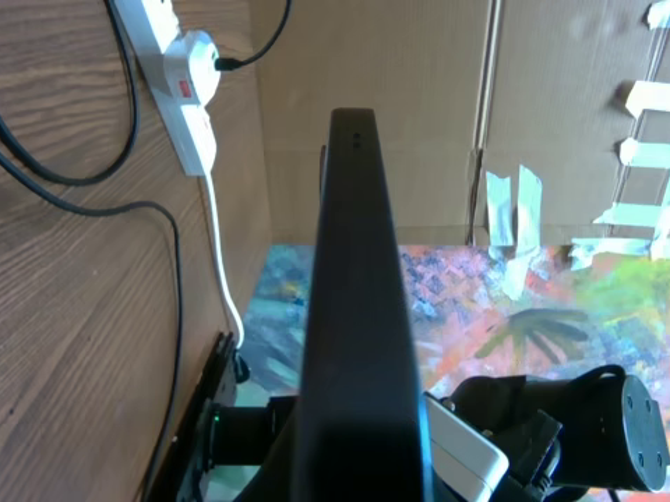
Prompt: How far apart are point (563, 176) and point (64, 99) in real space, point to point, in m?
Response: 0.908 m.

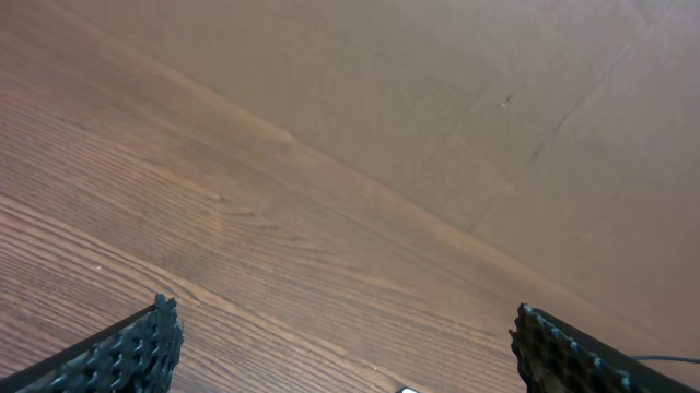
Prompt: How far apart are point (251, 185) and point (380, 180) in real space, point to point, in m?
Response: 0.273 m.

